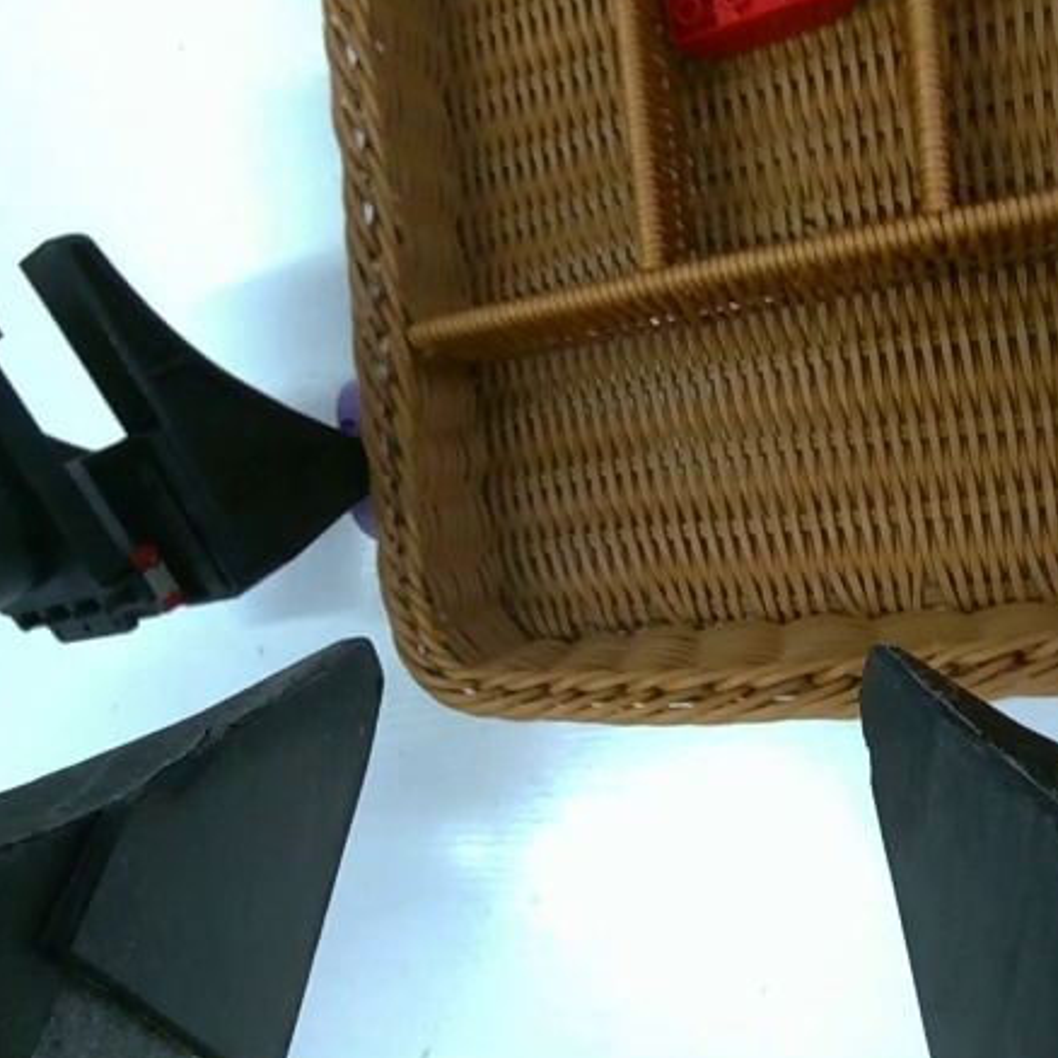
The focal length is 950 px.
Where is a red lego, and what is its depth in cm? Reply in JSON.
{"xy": [757, 10], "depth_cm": 30.7}
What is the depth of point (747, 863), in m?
0.34
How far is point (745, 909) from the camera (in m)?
0.34
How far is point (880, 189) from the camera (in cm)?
31.5
